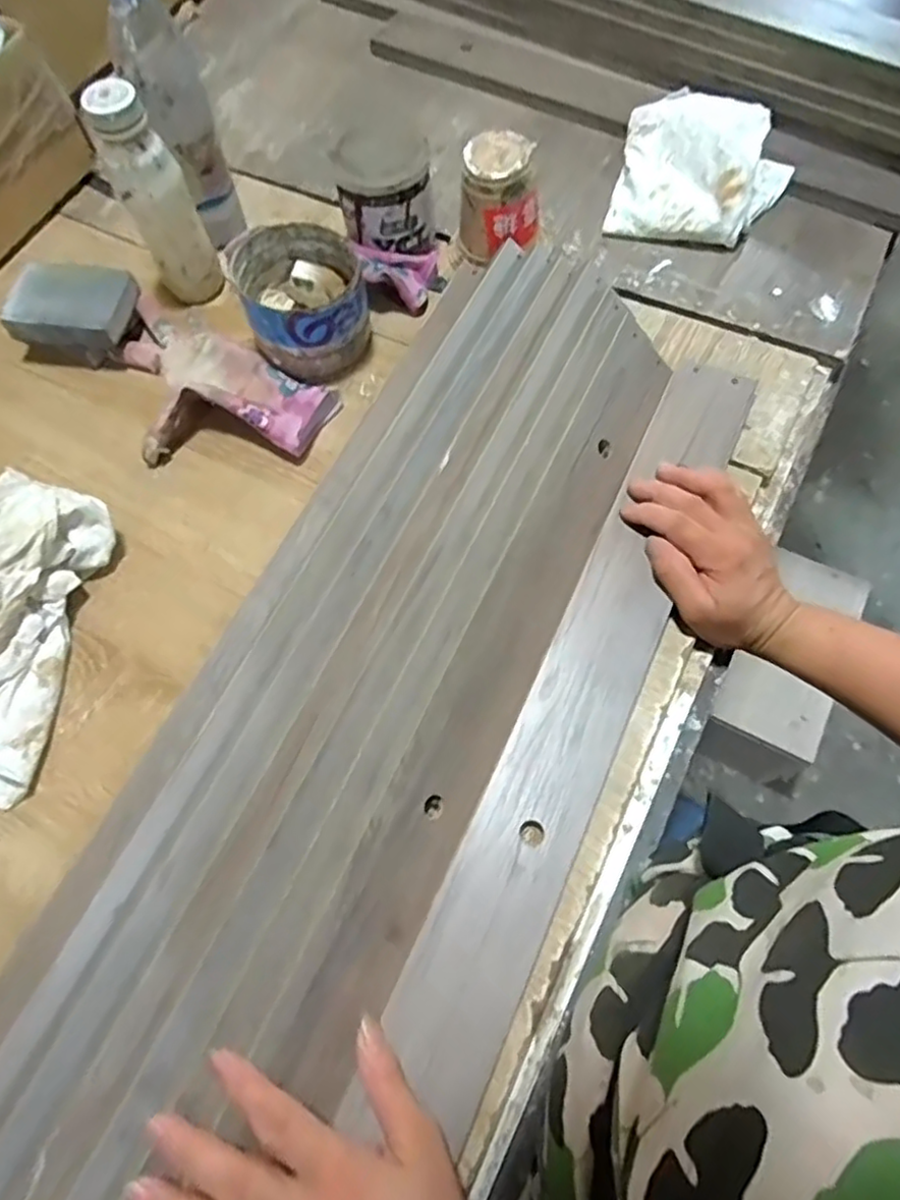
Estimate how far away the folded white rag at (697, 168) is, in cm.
61.2
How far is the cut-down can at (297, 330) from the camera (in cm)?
56.4
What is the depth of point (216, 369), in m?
0.539
